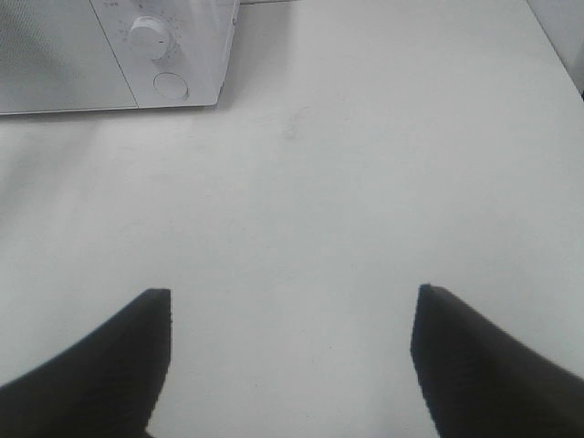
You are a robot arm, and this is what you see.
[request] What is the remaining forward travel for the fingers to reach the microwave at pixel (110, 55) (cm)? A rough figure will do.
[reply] 38 cm.
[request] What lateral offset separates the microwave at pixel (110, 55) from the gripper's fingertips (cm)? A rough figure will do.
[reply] Left 17 cm.
